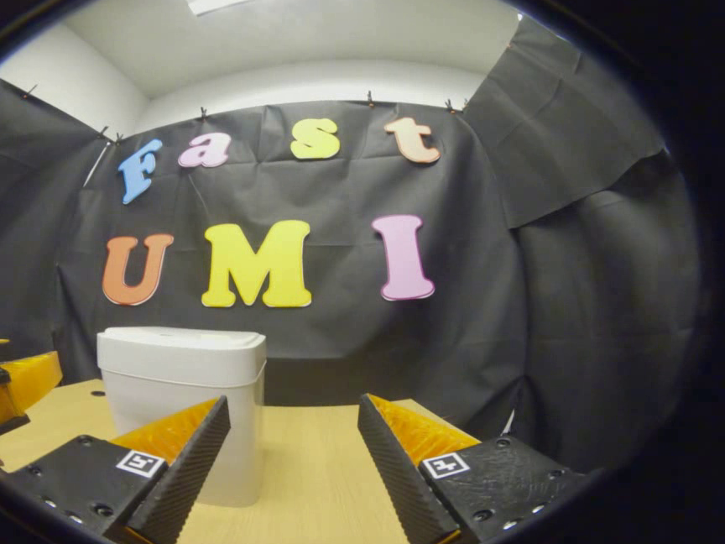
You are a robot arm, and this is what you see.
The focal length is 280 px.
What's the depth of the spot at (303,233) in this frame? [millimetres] 797 millimetres
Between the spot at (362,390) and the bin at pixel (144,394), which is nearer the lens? the bin at pixel (144,394)
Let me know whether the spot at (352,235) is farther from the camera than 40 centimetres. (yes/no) yes
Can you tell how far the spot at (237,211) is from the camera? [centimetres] 78.9 centimetres
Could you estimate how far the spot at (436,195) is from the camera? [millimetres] 837 millimetres
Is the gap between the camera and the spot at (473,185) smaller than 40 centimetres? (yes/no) no
